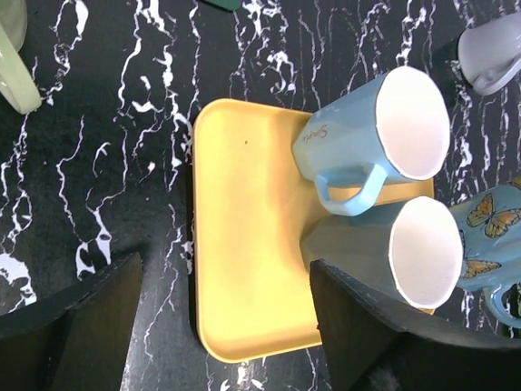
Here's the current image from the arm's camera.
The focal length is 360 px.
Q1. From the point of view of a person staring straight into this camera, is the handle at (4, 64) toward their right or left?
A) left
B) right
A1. B) right

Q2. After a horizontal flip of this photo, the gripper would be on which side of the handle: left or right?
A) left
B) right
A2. A) left

